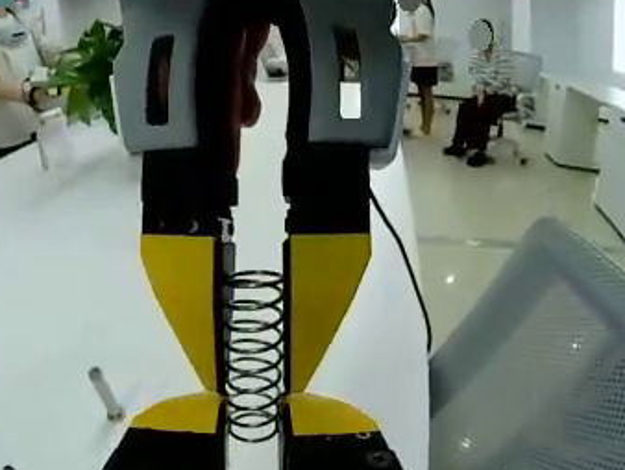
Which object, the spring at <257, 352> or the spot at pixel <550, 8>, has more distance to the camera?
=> The spot at pixel <550, 8>
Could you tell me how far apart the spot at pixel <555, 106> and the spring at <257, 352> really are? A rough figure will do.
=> 401 cm
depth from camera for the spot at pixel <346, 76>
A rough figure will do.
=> 10 cm
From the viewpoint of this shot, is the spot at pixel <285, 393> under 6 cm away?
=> No
